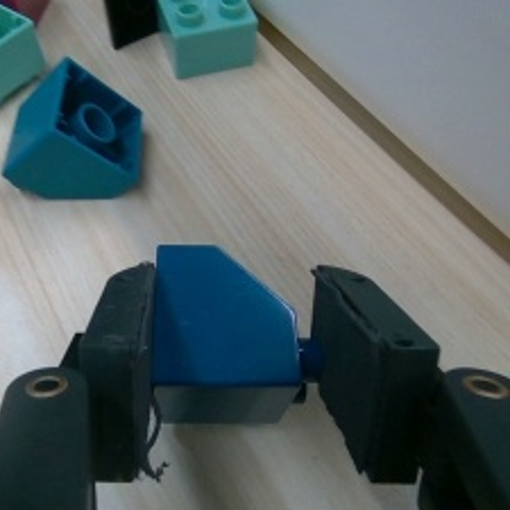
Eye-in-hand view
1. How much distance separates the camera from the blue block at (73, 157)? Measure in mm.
About 146 mm.
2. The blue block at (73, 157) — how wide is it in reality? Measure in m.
About 0.04 m.
